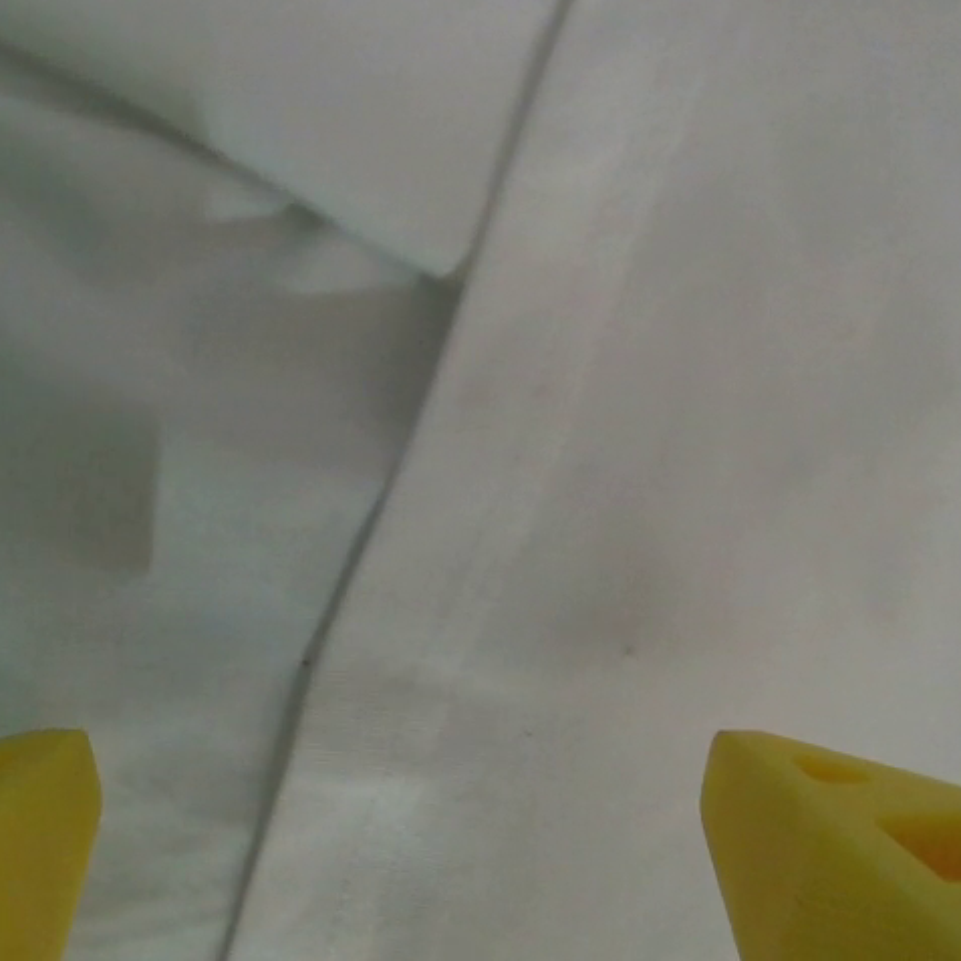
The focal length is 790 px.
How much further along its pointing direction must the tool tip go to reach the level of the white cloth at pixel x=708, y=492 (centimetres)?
about 4.4 cm

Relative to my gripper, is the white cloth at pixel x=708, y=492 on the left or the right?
right

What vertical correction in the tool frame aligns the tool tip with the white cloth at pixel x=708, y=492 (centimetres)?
up: 1.5 cm

